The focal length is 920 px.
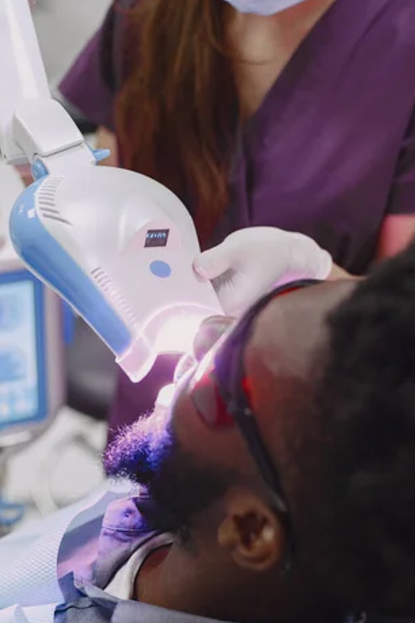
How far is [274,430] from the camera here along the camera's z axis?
653 millimetres

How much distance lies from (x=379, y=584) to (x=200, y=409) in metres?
0.18

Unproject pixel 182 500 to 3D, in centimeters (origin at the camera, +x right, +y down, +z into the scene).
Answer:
(-2, 15, 72)

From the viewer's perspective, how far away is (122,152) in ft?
3.94

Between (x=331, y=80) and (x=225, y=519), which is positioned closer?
(x=225, y=519)

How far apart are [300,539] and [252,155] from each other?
0.59m

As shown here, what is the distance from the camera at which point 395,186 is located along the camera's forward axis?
3.59ft

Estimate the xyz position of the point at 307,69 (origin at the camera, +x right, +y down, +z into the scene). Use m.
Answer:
(0.12, -0.29, 1.10)

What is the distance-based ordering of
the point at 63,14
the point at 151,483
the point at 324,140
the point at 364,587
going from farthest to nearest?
the point at 63,14 → the point at 324,140 → the point at 151,483 → the point at 364,587

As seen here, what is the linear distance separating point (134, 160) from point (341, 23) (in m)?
0.30

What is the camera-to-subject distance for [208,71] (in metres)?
1.12

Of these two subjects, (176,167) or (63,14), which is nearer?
(176,167)

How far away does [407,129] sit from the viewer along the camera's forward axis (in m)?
1.08

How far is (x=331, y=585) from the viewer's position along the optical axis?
67cm

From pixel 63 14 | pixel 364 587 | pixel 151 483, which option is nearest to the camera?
pixel 364 587

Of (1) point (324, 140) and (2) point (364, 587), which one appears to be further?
(1) point (324, 140)

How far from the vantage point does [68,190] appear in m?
0.76

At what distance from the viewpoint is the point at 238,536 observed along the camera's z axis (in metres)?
0.68

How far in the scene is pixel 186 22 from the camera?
1140mm

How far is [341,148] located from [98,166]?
392 mm

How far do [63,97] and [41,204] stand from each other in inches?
22.2

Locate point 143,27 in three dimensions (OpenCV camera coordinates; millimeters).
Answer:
(-82, -360, 1173)

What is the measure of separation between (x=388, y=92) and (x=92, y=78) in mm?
415
